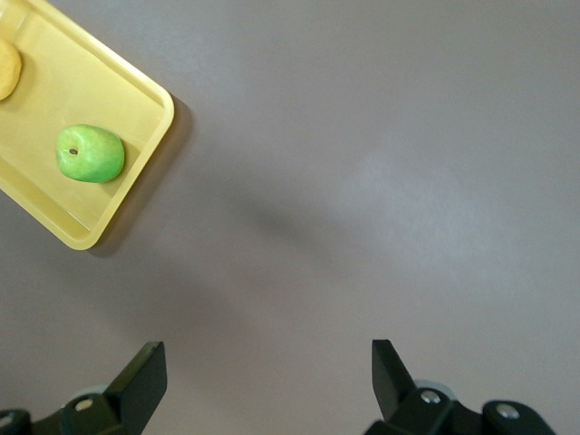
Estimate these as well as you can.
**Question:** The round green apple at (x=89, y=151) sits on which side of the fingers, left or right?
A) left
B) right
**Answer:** A

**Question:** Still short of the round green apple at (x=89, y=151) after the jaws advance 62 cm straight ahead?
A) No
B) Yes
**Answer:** A

